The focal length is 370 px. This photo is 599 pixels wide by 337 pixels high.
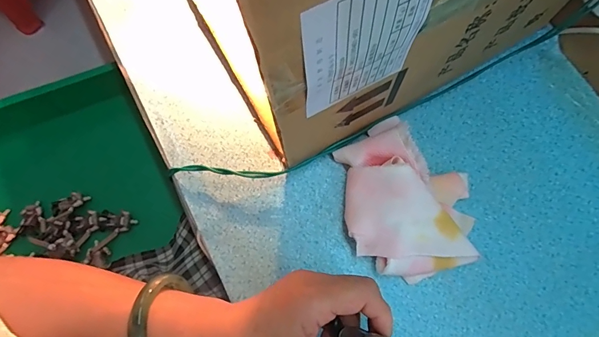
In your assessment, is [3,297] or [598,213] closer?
[3,297]

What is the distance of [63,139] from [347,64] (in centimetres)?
67.6

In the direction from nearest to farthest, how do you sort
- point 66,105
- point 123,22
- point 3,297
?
point 3,297 < point 123,22 < point 66,105

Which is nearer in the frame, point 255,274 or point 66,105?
point 255,274

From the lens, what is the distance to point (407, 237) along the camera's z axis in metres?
0.317

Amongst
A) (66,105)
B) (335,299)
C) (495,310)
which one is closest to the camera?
(335,299)

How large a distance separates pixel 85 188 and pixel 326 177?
525 mm

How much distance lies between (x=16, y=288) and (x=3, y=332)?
4.1 cm

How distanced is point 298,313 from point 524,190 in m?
0.264

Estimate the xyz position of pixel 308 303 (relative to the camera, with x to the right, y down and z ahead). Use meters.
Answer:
(0.006, 0.087, 0.239)

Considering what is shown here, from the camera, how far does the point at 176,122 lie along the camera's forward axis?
0.389m

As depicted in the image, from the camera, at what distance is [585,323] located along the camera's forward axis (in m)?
0.330

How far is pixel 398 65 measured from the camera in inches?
10.37

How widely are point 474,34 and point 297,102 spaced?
16.0 cm

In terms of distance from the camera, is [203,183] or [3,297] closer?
[3,297]

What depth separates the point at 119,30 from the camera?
1.368 feet

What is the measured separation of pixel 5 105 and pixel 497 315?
798 millimetres

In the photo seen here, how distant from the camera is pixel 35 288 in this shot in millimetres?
285

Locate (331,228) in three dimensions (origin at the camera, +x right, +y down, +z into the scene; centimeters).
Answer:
(3.1, 5.8, 35.6)

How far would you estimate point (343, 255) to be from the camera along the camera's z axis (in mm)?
349

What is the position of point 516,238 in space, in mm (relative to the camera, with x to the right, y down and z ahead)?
(206, 66, 351)

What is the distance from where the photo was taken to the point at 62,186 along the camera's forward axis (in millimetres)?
689

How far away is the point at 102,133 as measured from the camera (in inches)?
27.01
